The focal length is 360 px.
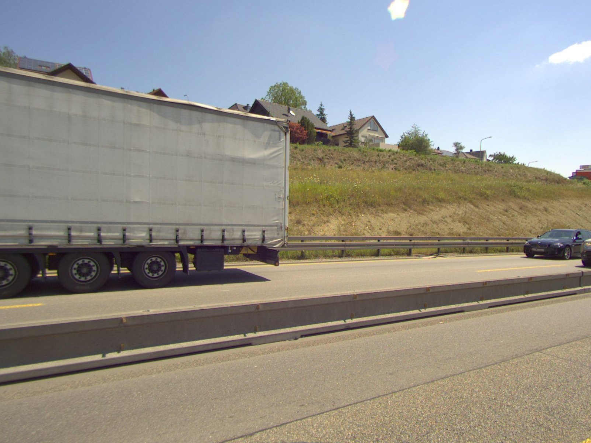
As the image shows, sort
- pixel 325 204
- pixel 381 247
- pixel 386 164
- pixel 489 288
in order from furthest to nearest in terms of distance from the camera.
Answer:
pixel 386 164 > pixel 325 204 > pixel 381 247 > pixel 489 288

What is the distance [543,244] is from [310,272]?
561 inches

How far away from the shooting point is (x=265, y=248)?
9.54m

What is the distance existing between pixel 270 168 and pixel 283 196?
2.56ft

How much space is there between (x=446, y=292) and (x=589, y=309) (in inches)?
108

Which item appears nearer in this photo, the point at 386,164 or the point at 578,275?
the point at 578,275

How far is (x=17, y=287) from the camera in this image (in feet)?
23.2

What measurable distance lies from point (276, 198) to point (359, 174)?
29870 mm

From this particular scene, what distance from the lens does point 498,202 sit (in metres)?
33.8

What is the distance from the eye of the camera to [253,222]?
9002 millimetres

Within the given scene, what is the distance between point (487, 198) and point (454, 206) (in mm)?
6959

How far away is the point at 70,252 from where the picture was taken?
7.42 metres

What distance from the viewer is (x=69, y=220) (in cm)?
711

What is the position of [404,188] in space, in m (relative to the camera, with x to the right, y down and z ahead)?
(8.53, -2.49, 28.33)

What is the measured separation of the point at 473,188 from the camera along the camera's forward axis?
3455 cm

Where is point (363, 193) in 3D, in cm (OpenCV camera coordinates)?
(474, -188, 2526)

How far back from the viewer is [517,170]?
61.1m

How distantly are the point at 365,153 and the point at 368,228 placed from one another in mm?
27391

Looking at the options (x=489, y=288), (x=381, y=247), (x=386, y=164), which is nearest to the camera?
(x=489, y=288)

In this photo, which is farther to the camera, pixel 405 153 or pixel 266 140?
pixel 405 153

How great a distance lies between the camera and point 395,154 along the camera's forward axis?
1946 inches

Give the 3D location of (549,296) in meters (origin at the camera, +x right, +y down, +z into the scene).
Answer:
(5.38, 1.52, 7.56)

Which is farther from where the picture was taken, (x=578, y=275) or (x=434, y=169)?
(x=434, y=169)
